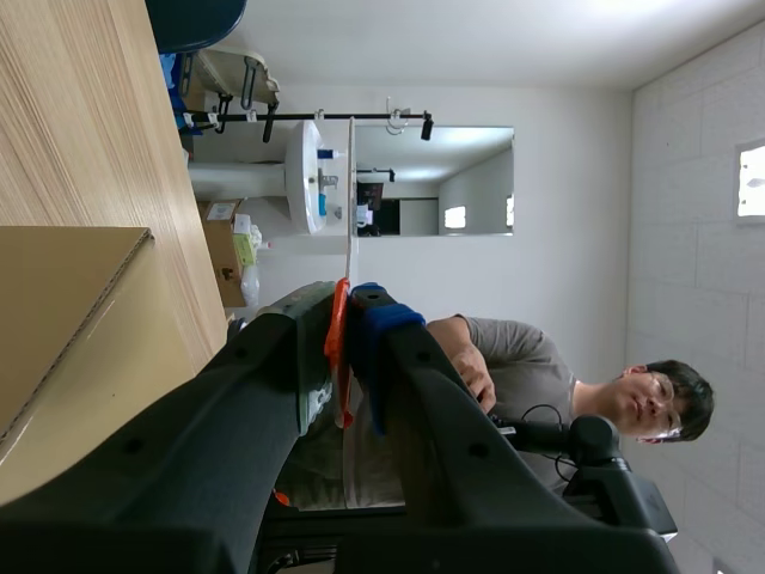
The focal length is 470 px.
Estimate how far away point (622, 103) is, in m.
2.411
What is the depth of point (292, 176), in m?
2.097
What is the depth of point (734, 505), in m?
1.842
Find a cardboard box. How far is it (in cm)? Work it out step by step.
Location: (227, 226)
Edges: (221, 201), (245, 305)
Size in pixels = √((245 − 221)² + (305 − 201)²) = 107 px
Real size ≈ 48.3 cm
Depth = focal length × real size ÷ size in pixels = 470 × 48.3 ÷ 107 = 212.2 cm
